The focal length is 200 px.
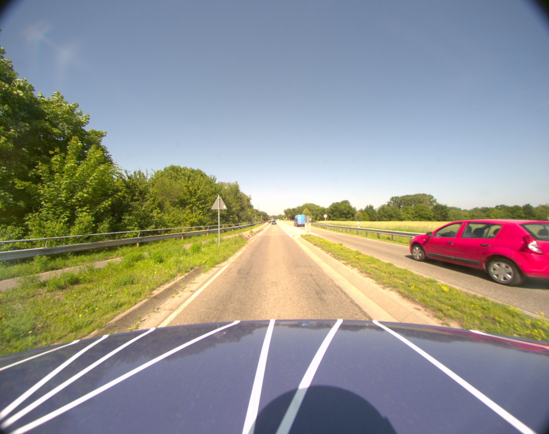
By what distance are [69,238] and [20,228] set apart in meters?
2.02

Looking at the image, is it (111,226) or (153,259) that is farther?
(111,226)

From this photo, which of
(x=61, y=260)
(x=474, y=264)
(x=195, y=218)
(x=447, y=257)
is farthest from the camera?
(x=195, y=218)

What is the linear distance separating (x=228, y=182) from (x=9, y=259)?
39822mm

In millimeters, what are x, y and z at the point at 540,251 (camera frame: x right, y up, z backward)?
(5230, -679, -3953)

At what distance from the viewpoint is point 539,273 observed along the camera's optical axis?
3843mm

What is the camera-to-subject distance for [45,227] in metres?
7.98

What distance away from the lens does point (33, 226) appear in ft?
28.5

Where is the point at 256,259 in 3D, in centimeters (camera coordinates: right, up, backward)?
(-77, -183, -847)

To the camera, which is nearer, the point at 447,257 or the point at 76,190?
the point at 447,257

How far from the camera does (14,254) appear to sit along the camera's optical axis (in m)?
7.81

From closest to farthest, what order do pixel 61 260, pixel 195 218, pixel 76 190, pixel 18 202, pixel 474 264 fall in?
1. pixel 474 264
2. pixel 61 260
3. pixel 18 202
4. pixel 76 190
5. pixel 195 218

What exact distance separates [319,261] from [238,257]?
3700mm

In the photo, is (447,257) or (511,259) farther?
(447,257)

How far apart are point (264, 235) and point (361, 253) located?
39.3 feet

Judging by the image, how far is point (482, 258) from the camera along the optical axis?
494 cm

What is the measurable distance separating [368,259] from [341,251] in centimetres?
142

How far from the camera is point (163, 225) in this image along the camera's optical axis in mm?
15860

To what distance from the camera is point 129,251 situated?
10.4 meters

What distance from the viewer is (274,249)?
12.5 meters

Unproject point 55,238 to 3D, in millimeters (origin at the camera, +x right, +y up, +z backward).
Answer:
(-9457, -939, -8510)

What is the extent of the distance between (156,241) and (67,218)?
431 centimetres

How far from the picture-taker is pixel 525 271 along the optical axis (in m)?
4.09
